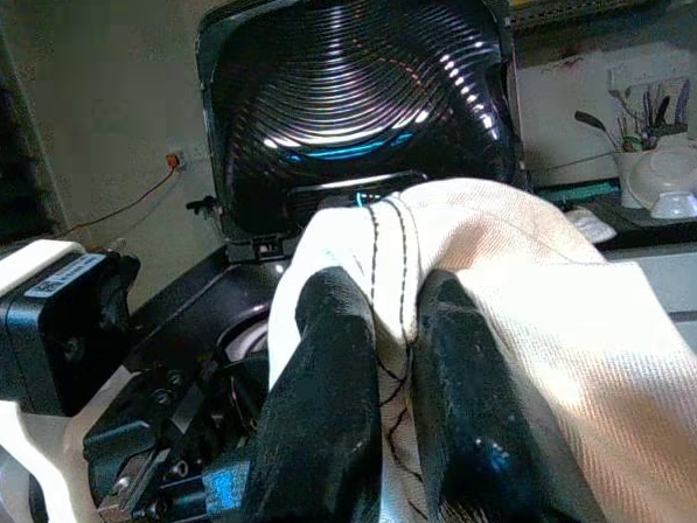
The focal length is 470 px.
<question>So which is further, point column 417, row 35 or point column 476, row 187?
A) point column 417, row 35
B) point column 476, row 187</question>
<answer>A) point column 417, row 35</answer>
<question>Determine whether point column 404, row 256 is positioned farther from the camera than point column 676, row 164.
A) No
B) Yes</question>
<answer>A) No</answer>
<question>Of point column 492, row 216 and point column 487, row 401, which lies nearer to the camera?
A) point column 492, row 216
B) point column 487, row 401</question>
<answer>B) point column 487, row 401</answer>
<question>I need the actual distance from point column 492, row 216 to point column 404, row 256, not the on-screen one.
A) 32 mm
B) 18 mm
C) 6 mm
D) 10 mm</question>
<answer>A) 32 mm</answer>
<question>Estimate how far from the lens point column 688, row 60 is.
A) 563 mm
B) 954 mm
C) 332 mm</question>
<answer>B) 954 mm</answer>
